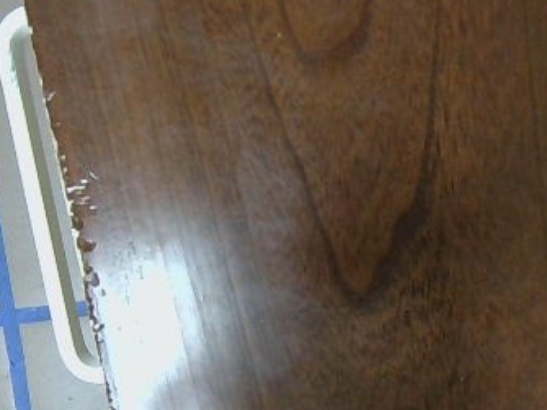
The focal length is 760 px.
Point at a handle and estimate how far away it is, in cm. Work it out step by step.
Pixel: (12, 35)
Edge pixels: (6, 14), (84, 379)
Span in the image = sqrt((84 - 6)**2 + (379 - 14)**2) = 373 px
Physical span ~ 16.3 cm
Distance from the camera = focal length * physical span / span in the image = 760 * 16.3 / 373 = 33.2 cm
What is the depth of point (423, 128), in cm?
27.6
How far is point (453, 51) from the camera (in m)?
0.274
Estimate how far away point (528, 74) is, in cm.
27.5
